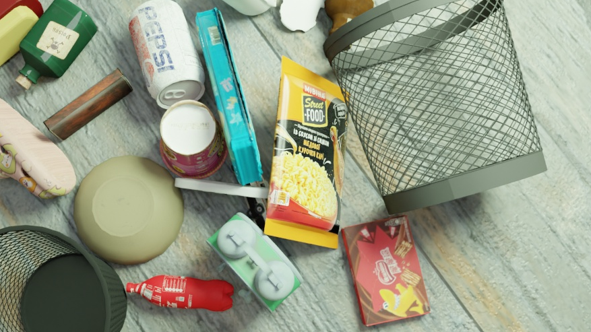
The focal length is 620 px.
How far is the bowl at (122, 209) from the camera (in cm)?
83.0
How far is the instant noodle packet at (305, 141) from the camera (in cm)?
79.6
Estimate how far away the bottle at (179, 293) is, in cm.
81.6
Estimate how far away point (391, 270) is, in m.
0.81
